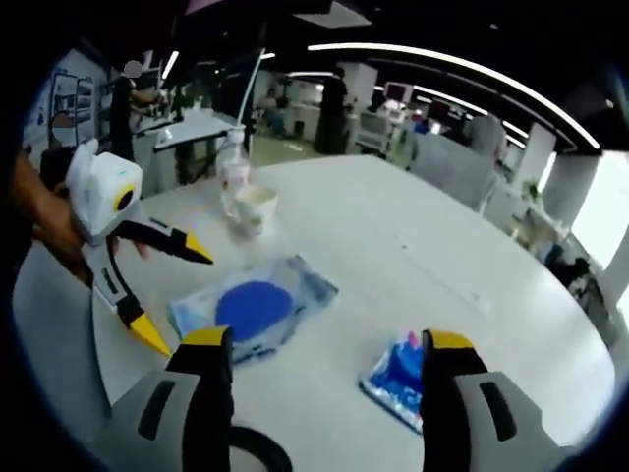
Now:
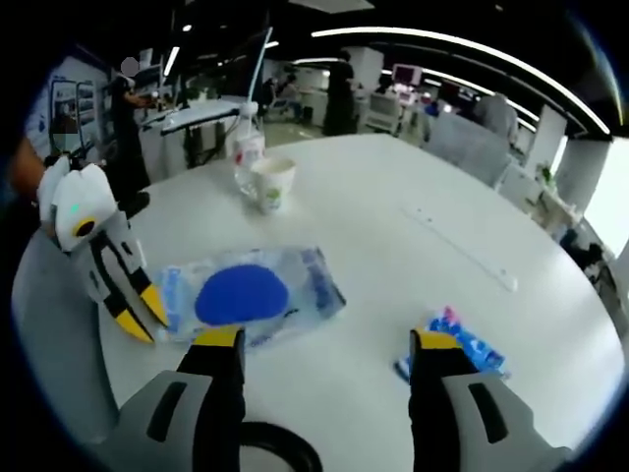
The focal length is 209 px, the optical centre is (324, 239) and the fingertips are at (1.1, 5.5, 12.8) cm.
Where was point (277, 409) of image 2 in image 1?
[258, 416]
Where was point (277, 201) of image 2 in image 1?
[260, 227]
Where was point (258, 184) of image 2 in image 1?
[243, 211]
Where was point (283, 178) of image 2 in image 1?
[265, 207]
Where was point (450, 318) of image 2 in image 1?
[413, 342]
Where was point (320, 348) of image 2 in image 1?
[296, 363]
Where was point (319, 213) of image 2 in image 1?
[301, 237]
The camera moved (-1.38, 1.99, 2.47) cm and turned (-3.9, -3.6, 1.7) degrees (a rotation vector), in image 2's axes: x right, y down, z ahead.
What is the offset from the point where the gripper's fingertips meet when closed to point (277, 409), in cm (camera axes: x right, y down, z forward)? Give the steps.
In image 1: (258, 416)
Lens distortion: too large to triangulate
Estimated depth ≈ 14.0 cm
Right of the camera ≈ -4.2 cm
Down from the camera ≈ 15.6 cm
From the fingertips = (right, down, depth) - fingertips = (-4.2, 15.6, 14.0) - (1.1, 5.5, 12.8) = (-5.3, 10.1, 1.2) cm
Between the fingers? no
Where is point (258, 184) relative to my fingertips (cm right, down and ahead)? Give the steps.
In image 1: (243, 211)
Lens distortion: too large to triangulate
Estimated depth ≈ 30.2 cm
Right of the camera ≈ -10.0 cm
Down from the camera ≈ -8.4 cm
From the fingertips = (right, down, depth) - fingertips = (-10.0, -8.4, 30.2) - (1.1, 5.5, 12.8) = (-11.1, -13.9, 17.4) cm
Between the fingers? no
